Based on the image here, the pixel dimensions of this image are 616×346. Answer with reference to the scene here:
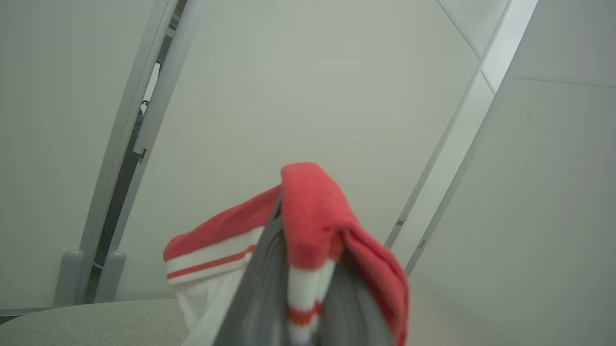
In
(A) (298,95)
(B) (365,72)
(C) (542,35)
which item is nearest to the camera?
(A) (298,95)

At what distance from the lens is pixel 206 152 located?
0.561 meters

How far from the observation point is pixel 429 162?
3.593 ft

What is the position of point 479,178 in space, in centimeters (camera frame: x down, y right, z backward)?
(2.8, 69.3, -92.6)

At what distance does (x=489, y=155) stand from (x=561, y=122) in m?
0.237

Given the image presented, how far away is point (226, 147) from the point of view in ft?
1.912

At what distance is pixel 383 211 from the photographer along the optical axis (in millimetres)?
1045

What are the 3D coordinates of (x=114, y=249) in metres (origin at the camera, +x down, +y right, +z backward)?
(0.181, -0.444, -0.528)

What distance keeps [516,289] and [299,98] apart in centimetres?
94.7

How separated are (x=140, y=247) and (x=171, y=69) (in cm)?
42.1

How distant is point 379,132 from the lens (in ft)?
2.784

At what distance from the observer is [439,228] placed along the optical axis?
101.9 cm

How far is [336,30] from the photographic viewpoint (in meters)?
0.618

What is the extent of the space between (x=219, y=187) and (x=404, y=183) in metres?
0.805

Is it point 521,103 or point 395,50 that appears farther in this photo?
point 521,103

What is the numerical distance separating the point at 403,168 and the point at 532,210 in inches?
17.74

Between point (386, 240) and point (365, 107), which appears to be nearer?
point (365, 107)

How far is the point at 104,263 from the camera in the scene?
527mm

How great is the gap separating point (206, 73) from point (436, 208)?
105.4cm

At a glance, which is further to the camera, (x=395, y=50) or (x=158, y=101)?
(x=395, y=50)

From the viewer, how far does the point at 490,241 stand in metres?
0.851

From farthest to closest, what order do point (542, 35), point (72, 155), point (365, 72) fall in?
point (542, 35), point (365, 72), point (72, 155)

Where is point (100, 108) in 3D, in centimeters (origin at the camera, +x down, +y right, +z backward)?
(-11.9, -38.9, -43.2)
